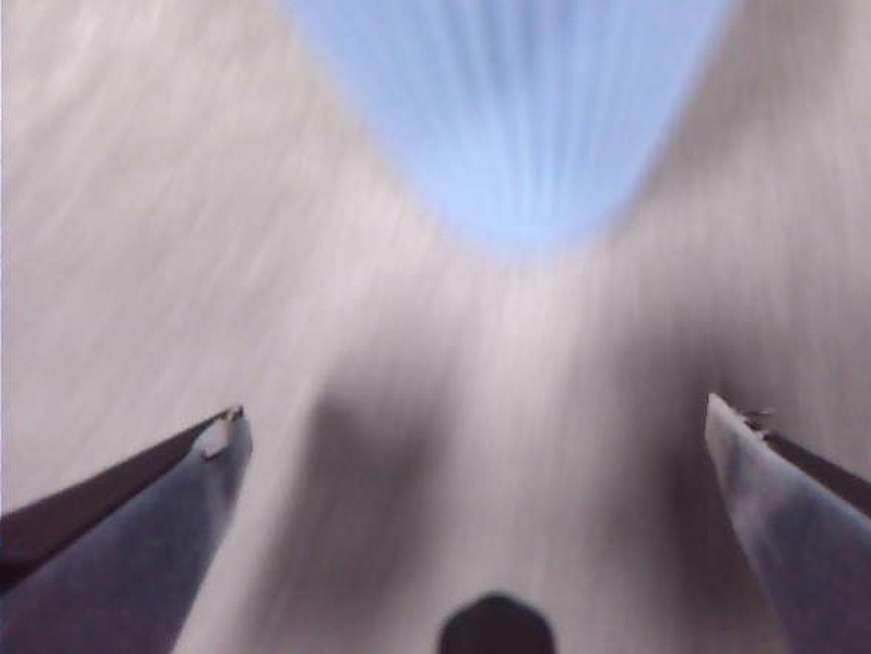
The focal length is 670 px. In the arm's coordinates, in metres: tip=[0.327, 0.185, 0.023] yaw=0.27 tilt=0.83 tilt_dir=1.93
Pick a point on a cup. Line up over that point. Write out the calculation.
Cup: at (511, 83)
Where the gripper would land: (489, 440)
Gap right in the picture ~ 0.009 m
Gap up in the picture ~ 0.028 m
Picture right, in the arm's axes = (cos(yaw), sin(yaw)) = (cos(0.27), sin(0.27)) = (0.964, 0.267)
Picture up, in the arm's axes = (-sin(yaw), cos(yaw)) = (-0.267, 0.964)
Move = gap right * picture right + gap up * picture up = 0.009 * (0.964, 0.267) + 0.028 * (-0.267, 0.964) = (0.001, 0.029) m
New position = tip + move = (0.327, 0.185) + (0.001, 0.029) = (0.328, 0.214) m
Length of the move = sqrt(0.001**2 + 0.029**2) = 0.029 m
Lined up before moving (within 0.02 m)? 0.029 >= 0.02, so no
